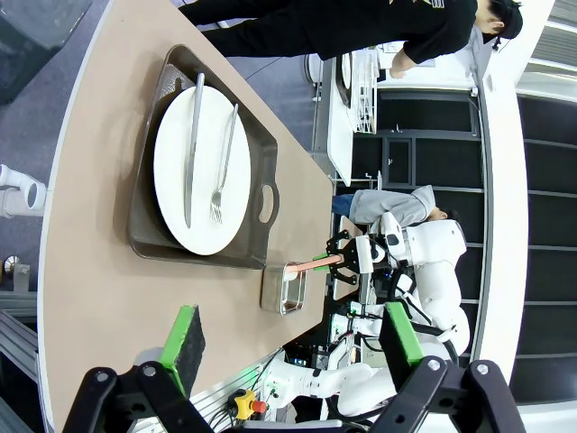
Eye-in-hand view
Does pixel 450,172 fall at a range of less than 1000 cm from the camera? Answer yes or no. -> Yes
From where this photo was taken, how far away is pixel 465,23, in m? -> It's roughly 0.899 m from the lens.
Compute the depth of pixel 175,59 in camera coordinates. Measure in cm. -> About 39.4 cm.
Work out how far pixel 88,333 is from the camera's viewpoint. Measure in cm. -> Around 30.0 cm.
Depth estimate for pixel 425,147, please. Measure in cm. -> Roughly 425.5 cm.
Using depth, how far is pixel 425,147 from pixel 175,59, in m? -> My estimate is 4.460 m.
